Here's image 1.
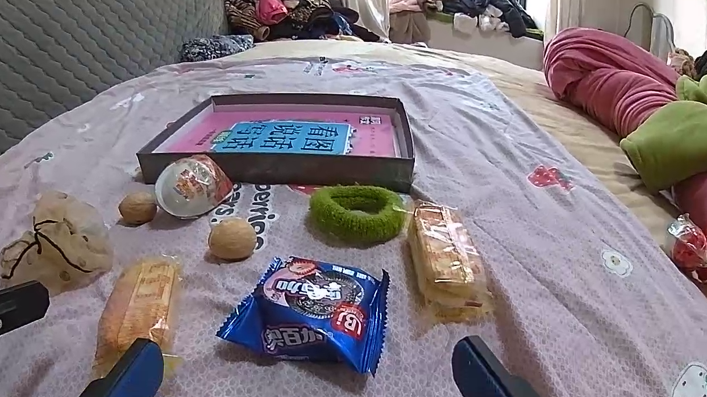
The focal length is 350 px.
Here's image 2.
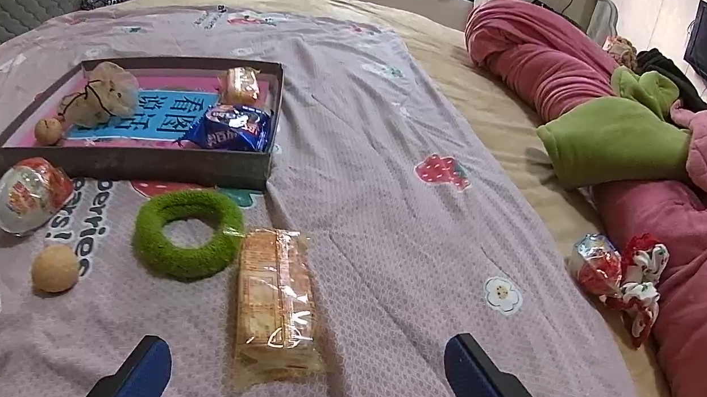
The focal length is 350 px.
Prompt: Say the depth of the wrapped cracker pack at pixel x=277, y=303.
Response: 7.0 in.

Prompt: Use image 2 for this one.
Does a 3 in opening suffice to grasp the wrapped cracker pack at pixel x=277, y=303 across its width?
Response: Yes.

